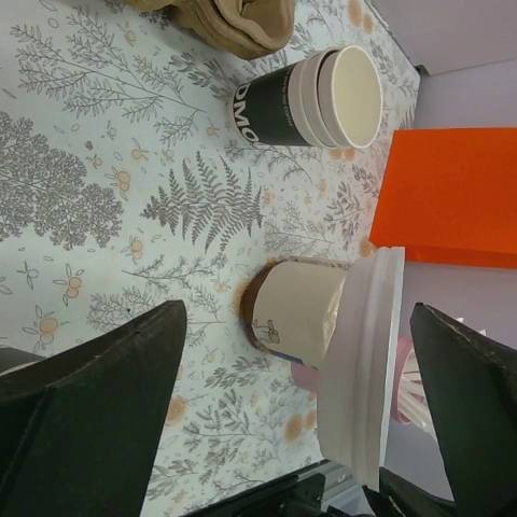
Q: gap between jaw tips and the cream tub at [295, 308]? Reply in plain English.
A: Something like 11.5 in.
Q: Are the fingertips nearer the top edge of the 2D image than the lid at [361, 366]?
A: Yes.
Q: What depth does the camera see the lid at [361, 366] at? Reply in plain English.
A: The depth is 5.7 in.
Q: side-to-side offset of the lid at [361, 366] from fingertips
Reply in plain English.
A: Looks like 0.8 in right.
